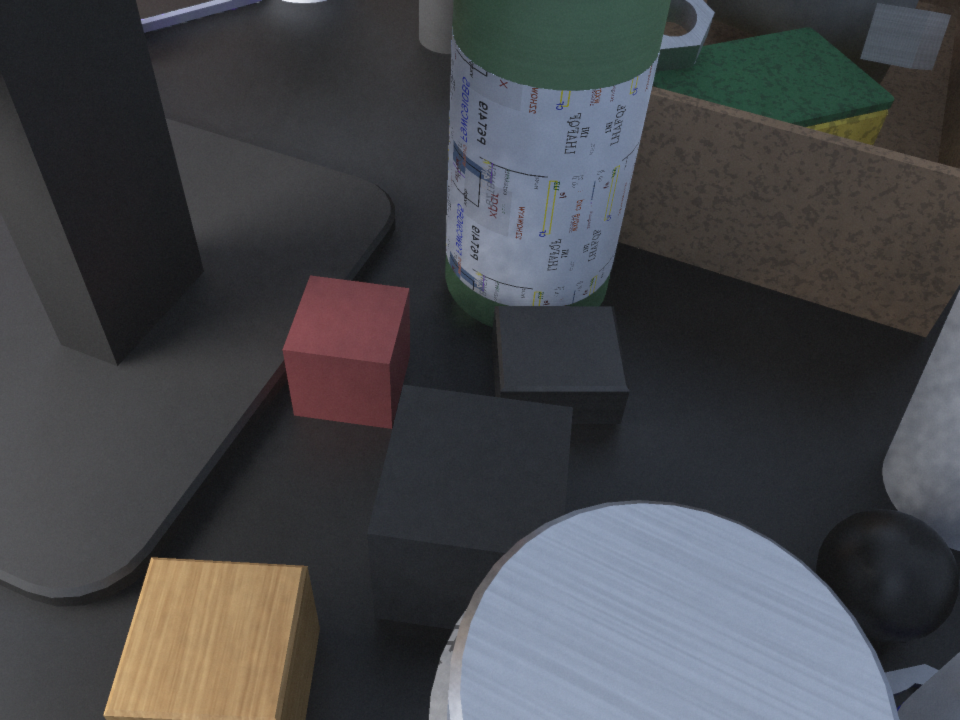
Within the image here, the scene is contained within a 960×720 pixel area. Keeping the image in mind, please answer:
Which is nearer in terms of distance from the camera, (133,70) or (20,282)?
(133,70)

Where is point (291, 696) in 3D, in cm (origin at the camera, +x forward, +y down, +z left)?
(23.0, 8.6, 4.8)

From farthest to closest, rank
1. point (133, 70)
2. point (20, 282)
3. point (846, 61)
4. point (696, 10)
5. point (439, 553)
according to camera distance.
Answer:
1. point (846, 61)
2. point (696, 10)
3. point (20, 282)
4. point (133, 70)
5. point (439, 553)

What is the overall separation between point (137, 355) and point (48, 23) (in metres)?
0.124

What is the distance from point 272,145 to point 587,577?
1.056 feet

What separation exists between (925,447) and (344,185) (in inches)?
10.03

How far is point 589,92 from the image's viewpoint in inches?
10.86

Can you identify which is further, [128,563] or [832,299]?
[832,299]

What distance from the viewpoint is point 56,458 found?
298mm

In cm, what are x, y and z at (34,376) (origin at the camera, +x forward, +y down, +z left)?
(32.0, 0.6, 15.9)

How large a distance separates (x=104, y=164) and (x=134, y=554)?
12.3cm

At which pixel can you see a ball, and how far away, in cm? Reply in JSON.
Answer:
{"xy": [890, 574], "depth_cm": 25.5}

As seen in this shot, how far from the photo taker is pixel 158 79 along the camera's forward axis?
0.463 meters

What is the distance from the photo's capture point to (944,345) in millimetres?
271

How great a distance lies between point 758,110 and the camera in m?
0.397

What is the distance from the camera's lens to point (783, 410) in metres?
0.340

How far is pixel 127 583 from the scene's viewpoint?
0.908 ft

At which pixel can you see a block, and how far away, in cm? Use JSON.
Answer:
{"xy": [561, 359], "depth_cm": 32.2}

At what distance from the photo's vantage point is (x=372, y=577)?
0.843 feet
